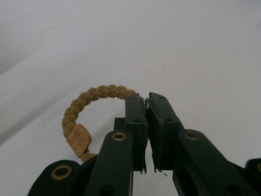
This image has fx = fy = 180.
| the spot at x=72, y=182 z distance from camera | 5.4 centimetres |
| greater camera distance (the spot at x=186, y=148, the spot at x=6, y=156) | the spot at x=6, y=156 |
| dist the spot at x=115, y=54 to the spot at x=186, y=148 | 16.3 centimetres |
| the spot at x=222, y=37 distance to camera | 23.3 centimetres |
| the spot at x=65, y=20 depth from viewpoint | 22.8 centimetres |
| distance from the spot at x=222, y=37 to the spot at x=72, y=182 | 25.0 centimetres |
